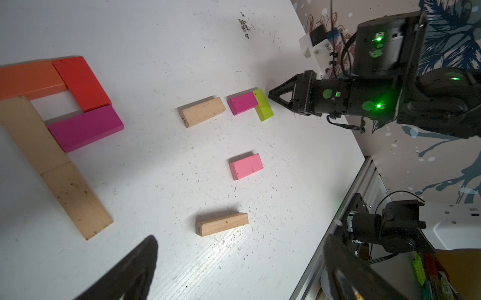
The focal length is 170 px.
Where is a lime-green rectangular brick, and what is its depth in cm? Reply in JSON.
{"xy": [263, 108], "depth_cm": 35.1}
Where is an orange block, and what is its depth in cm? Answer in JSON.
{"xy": [40, 75], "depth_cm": 17.8}
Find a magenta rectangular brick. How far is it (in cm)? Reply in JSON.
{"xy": [76, 131], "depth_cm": 18.3}
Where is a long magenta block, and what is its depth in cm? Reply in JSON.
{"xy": [244, 102], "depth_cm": 32.7}
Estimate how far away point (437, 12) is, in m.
0.388
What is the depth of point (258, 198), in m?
0.311
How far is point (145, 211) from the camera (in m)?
0.213
